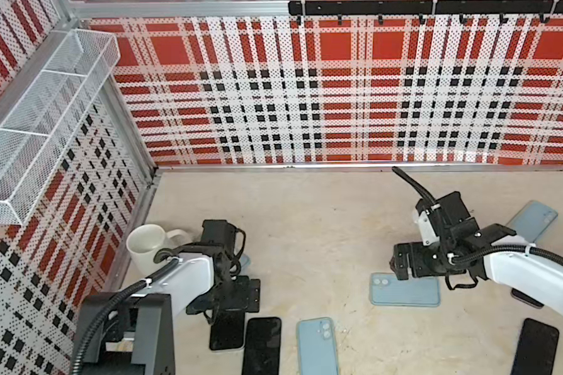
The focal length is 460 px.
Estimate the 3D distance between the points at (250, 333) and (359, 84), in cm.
61.5
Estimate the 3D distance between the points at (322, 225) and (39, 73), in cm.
62.9
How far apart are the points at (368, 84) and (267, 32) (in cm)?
26.2
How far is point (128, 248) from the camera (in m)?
0.97
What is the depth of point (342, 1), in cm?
89.3
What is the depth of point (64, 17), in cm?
90.7
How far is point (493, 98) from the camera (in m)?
1.13
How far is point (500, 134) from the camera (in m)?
1.22
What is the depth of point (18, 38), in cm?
79.7
